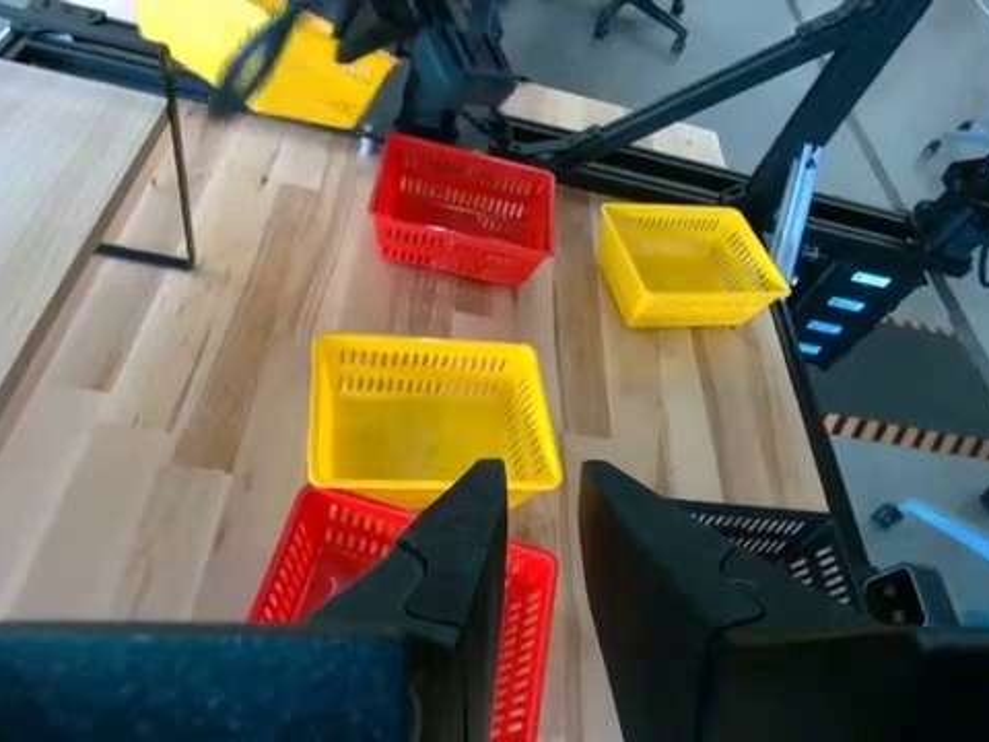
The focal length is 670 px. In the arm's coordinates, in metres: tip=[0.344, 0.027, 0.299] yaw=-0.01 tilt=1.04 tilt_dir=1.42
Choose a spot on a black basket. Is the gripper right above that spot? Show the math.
Black basket: pixel (788, 536)
Where the gripper would land: below the image
Error right in the image ~ 0.272 m
Error up in the image ~ 0.154 m
Image right, in the arm's axes = (cos(yaw), sin(yaw)) = (cos(-0.01), sin(-0.01)) = (1.000, -0.010)
Image up, in the arm's axes = (-sin(yaw), cos(yaw)) = (0.010, 1.000)
Move = error right * image right + error up * image up = 0.272 * (1.000, -0.010) + 0.154 * (0.010, 1.000) = (0.274, 0.151) m
Goal = tip + move = (0.344, 0.027) + (0.274, 0.151) = (0.618, 0.178) m
Distance to move = sqrt(0.274**2 + 0.151**2) = 0.313 m
Lined up (within 0.02 m)? 0.313 >= 0.02, so no
